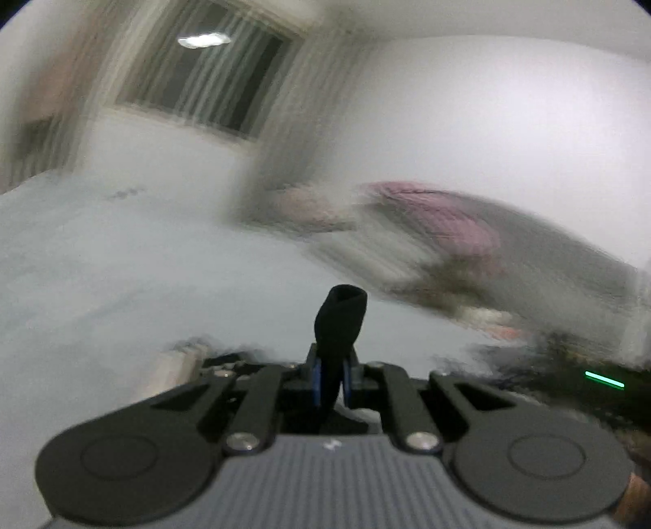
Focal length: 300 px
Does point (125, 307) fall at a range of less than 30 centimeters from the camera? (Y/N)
N
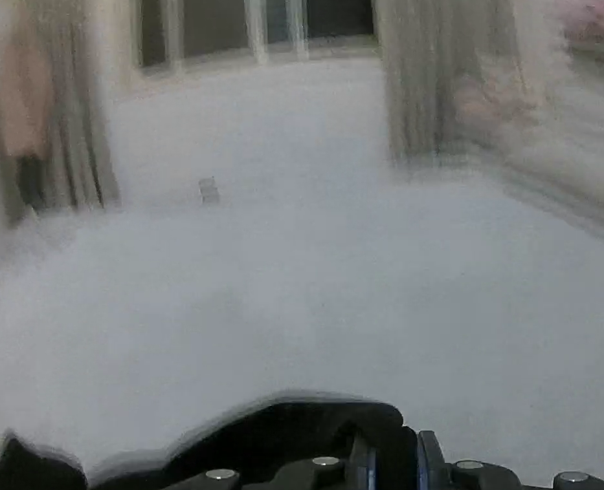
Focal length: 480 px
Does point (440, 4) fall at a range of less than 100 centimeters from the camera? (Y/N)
N
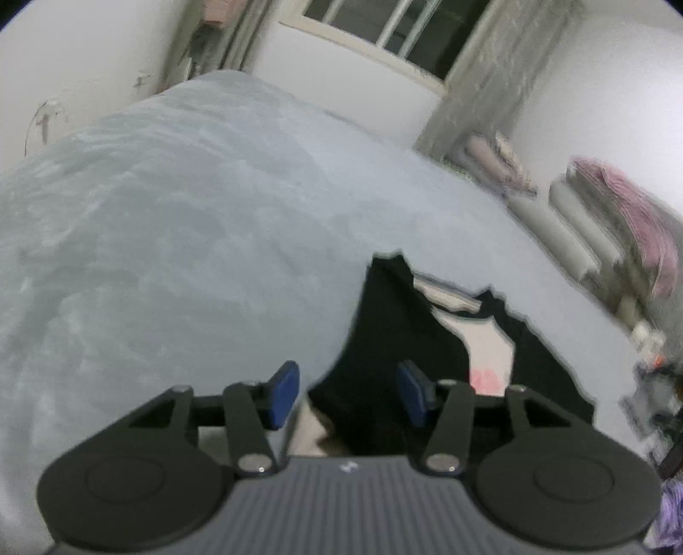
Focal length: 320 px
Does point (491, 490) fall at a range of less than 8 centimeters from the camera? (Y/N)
Y
